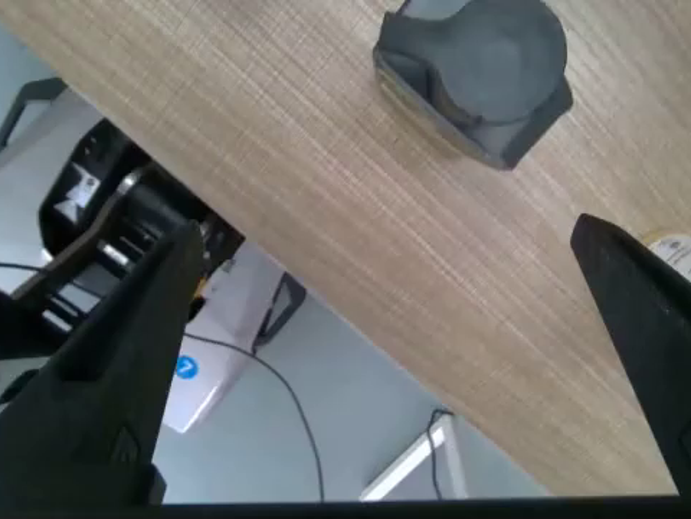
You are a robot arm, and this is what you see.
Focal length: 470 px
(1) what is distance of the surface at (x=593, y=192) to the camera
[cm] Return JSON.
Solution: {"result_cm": 23.3}
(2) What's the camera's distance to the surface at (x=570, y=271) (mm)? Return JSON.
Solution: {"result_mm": 247}
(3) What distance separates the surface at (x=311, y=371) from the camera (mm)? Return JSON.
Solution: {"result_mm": 1172}
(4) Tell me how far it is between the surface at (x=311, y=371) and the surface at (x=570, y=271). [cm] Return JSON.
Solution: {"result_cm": 98.4}
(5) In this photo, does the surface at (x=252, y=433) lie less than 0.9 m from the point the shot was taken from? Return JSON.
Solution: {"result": false}
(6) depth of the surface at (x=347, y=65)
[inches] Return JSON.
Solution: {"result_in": 8.7}
